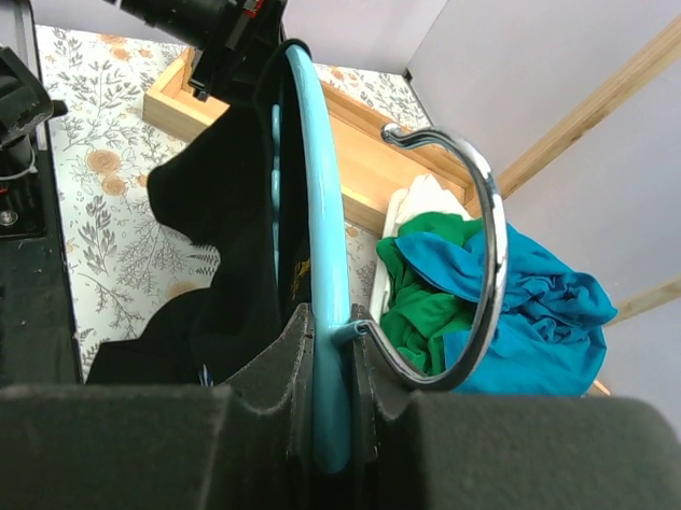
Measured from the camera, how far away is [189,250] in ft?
1.766

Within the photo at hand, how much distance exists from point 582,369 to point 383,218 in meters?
0.333

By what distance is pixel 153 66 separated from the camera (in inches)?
26.58

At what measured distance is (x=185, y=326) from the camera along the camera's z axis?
1.362 ft

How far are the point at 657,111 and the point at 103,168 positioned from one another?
774 mm

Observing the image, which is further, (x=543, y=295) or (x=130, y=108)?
(x=130, y=108)

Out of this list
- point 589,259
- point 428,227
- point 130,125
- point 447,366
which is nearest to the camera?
point 447,366

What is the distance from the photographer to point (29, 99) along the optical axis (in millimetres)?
413

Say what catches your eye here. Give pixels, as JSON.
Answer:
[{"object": "light-blue plastic hanger", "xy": [318, 190]}]

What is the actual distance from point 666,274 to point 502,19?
54.0 cm

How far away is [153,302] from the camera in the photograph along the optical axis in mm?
487

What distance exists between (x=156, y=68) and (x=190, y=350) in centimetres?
50.3

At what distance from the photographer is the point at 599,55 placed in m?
0.670

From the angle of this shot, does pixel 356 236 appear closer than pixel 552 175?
Yes

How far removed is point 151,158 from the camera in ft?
1.915

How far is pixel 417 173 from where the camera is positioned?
32.07 inches

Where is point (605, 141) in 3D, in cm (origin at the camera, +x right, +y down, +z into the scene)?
(42.1, -18.1, 66.9)

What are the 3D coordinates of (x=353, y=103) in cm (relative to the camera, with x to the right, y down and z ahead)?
(2.4, -27.3, 76.6)
